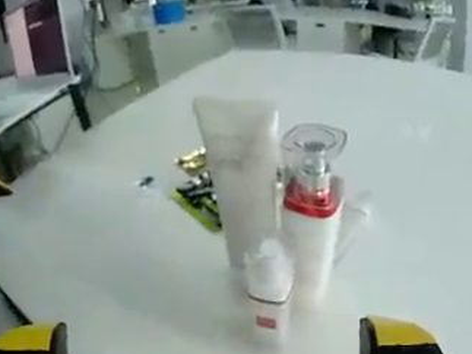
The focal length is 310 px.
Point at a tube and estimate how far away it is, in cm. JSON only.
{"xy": [238, 129], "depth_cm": 20.3}
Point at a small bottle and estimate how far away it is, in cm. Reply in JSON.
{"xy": [313, 198], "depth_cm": 19.4}
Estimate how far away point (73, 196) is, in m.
0.488
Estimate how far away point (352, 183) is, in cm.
40.1
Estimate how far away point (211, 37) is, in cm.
248.3
